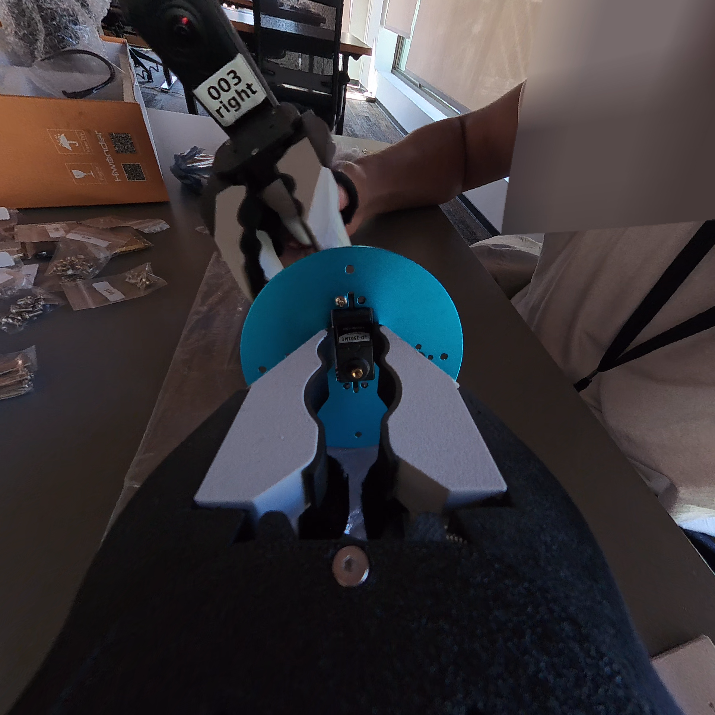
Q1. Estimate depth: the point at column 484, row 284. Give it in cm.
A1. Maybe 34.3 centimeters.

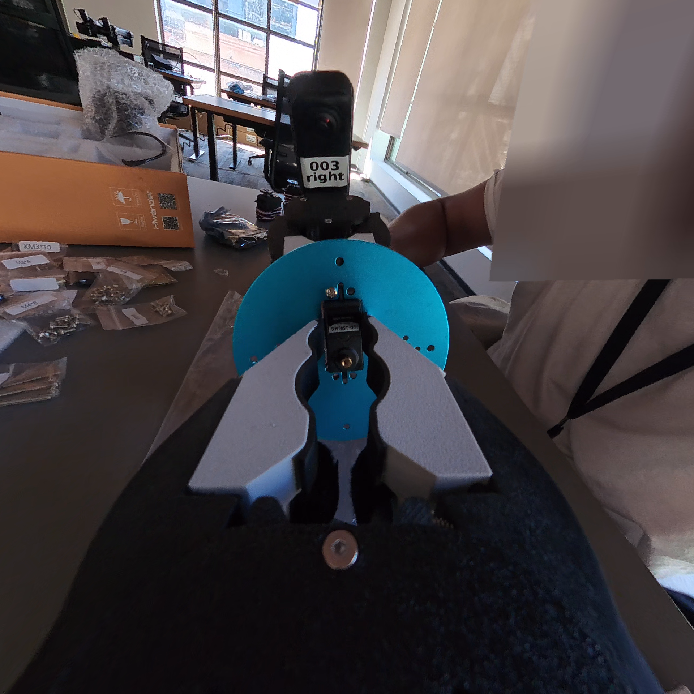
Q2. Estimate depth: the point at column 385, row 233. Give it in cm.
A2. Maybe 23.2 centimeters.

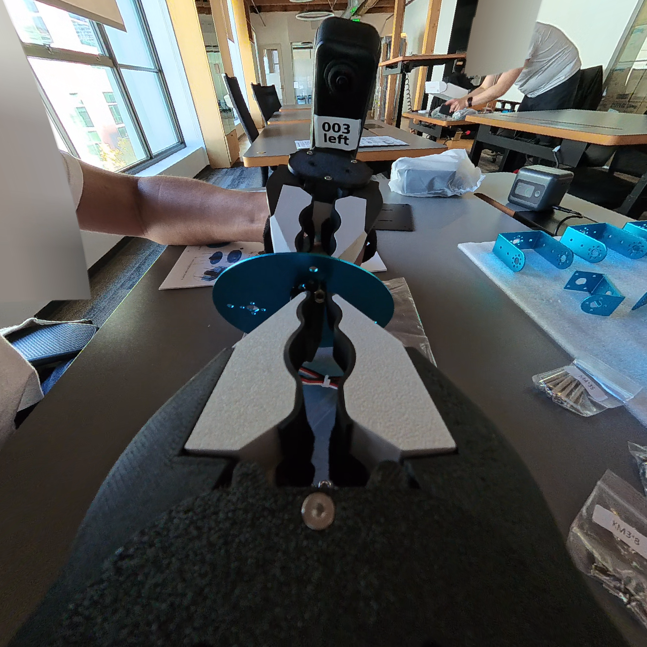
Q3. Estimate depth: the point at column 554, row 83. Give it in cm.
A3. Maybe 210.6 centimeters.

